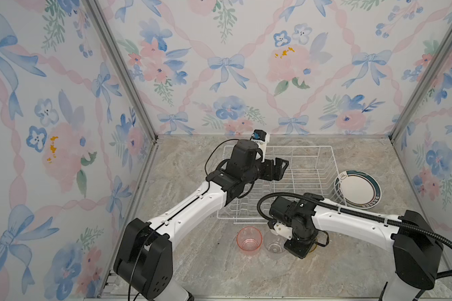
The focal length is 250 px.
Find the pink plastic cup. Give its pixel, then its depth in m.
(249, 238), 0.901 m
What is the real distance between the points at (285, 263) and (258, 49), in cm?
77.4
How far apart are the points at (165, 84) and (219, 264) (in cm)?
74.6
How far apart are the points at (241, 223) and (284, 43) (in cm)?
68.4
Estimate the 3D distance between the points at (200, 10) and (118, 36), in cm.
31.5
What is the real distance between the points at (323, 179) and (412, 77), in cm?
54.8
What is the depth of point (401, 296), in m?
0.582
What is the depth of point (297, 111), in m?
1.164
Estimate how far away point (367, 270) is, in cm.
84.4
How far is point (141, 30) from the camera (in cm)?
87.6
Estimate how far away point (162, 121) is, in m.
1.196
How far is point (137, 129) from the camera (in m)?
1.140
